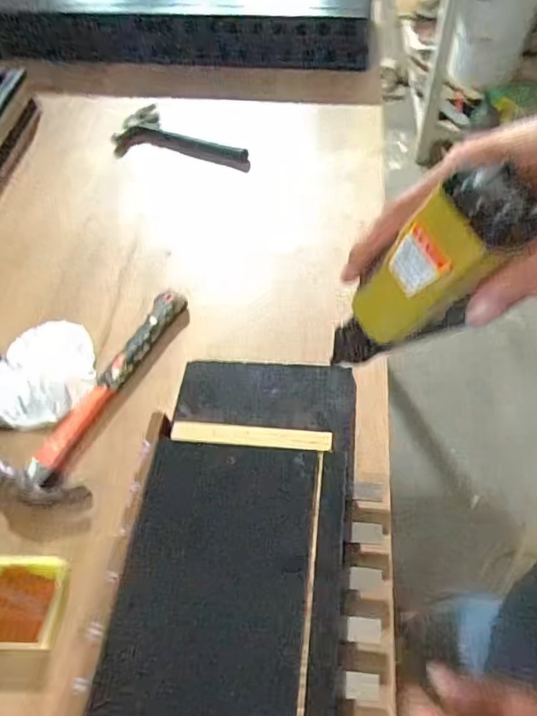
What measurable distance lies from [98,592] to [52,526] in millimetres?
94

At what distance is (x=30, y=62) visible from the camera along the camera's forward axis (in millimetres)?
953

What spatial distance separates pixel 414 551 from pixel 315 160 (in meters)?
1.06

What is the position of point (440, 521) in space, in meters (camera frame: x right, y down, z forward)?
(0.475, 0.448, 1.382)

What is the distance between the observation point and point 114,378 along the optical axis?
54.2cm

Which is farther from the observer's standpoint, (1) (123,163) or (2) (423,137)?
(2) (423,137)

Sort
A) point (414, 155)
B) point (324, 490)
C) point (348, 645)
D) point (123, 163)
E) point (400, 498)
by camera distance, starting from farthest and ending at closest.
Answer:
point (414, 155) → point (400, 498) → point (123, 163) → point (324, 490) → point (348, 645)

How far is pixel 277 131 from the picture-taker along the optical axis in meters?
0.76

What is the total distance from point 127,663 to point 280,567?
5.18 inches

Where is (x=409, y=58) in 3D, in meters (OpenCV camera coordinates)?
(0.684, -1.442, 2.386)

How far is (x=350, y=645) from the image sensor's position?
39.4 cm

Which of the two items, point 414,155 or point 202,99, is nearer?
point 202,99

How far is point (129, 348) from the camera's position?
56.2 centimetres

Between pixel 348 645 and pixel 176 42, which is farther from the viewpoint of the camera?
pixel 176 42

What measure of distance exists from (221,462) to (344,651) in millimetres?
183

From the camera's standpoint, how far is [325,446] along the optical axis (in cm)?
46.1

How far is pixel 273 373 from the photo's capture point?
0.54 metres

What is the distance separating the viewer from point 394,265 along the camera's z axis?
24.9 centimetres

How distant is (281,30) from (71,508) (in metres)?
0.77

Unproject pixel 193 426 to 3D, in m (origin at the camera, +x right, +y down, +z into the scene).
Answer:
(-0.070, 0.064, 0.488)

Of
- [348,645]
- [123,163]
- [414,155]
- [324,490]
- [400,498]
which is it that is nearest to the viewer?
[348,645]

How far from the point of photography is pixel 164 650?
1.305 ft

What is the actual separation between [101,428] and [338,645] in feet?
0.98
